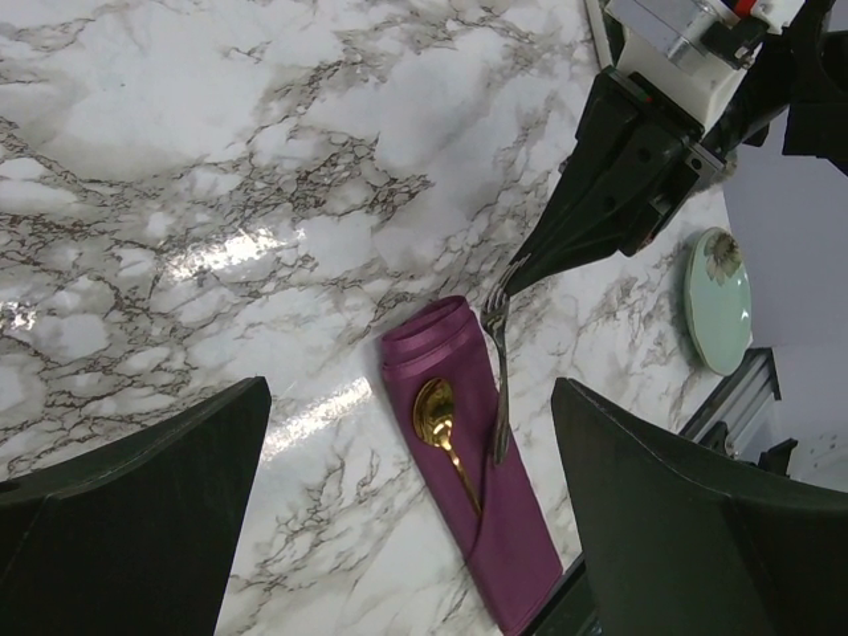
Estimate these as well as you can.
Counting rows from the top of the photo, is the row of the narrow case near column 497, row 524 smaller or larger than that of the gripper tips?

larger

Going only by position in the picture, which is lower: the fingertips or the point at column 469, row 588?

the point at column 469, row 588

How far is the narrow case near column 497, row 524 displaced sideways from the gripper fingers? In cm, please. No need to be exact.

6 to the right

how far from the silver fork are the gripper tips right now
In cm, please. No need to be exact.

27

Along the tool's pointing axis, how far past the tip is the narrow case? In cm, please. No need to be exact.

6

